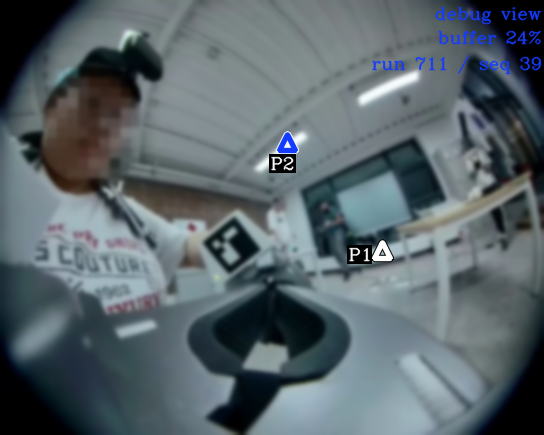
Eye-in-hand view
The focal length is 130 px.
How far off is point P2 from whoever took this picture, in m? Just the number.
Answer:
2.05
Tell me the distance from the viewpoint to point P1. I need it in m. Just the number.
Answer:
2.27
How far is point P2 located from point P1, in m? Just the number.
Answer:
2.96
